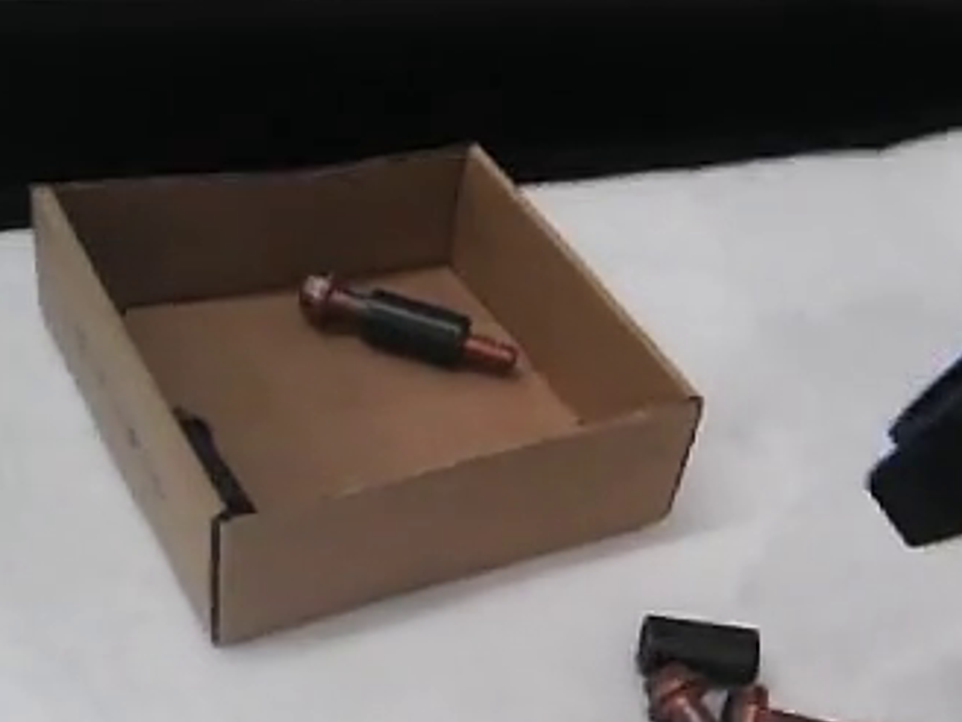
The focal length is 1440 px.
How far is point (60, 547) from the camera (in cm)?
39.4
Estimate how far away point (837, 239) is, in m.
0.615
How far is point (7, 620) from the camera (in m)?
0.373
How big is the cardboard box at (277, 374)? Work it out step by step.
True span ≈ 15.4 cm
Edge pixels: (98, 426), (597, 284)
Span in pixels = √((597 − 98)² + (426 − 284)²) = 519 px
